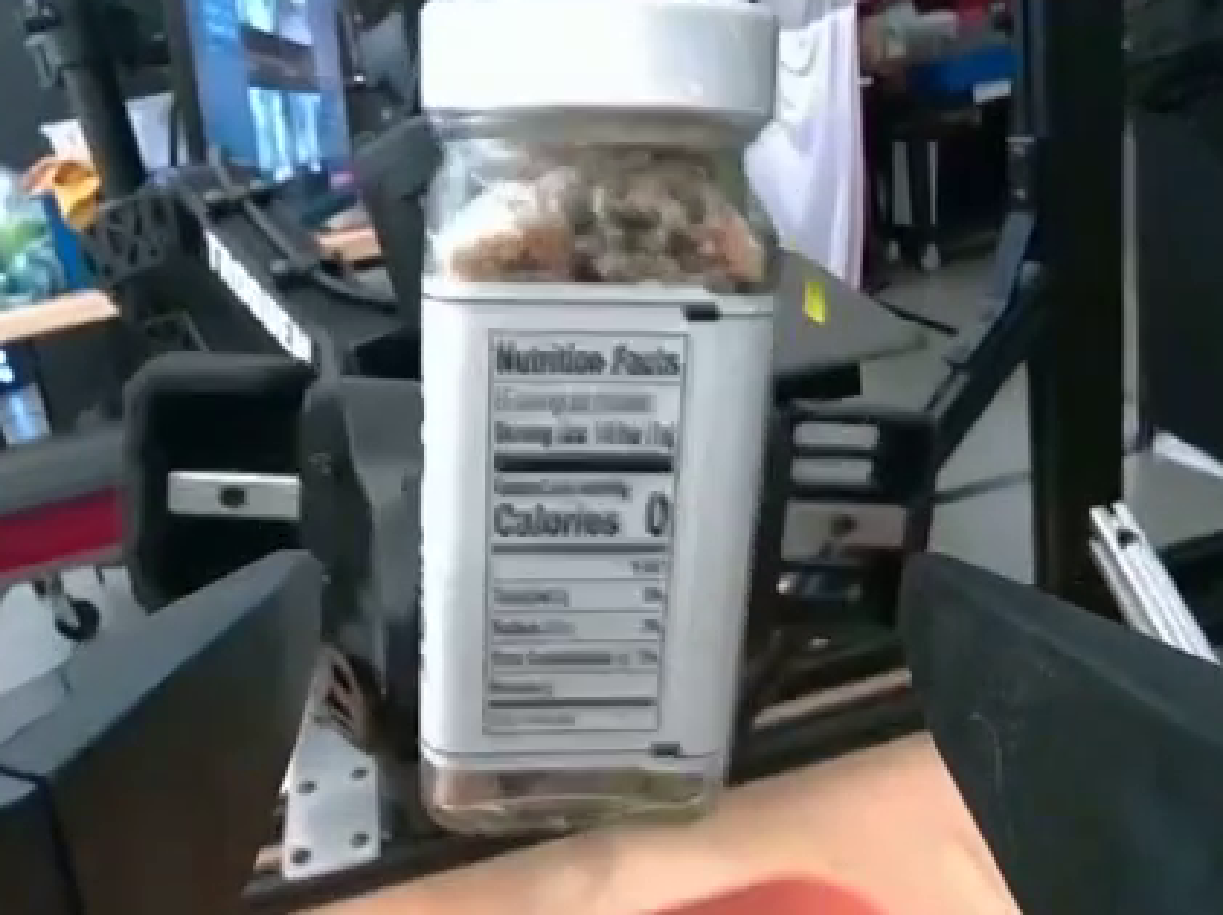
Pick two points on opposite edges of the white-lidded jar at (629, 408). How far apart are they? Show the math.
Actual span ≈ 4.1 cm
Endpoints: (425, 408), (765, 408)
Span in the image = 765 − 425 = 340 px
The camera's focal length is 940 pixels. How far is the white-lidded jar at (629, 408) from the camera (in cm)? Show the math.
Depth = focal length × actual span ÷ span in the image = 940 × 4.1 ÷ 340 = 11.3 cm
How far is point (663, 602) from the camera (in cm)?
12.0
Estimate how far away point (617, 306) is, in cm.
10.9
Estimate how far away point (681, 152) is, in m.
0.110
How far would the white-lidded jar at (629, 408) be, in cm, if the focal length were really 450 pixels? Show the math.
Depth = focal length × actual span ÷ span in the image = 450 × 4.1 ÷ 340 = 5.4 cm
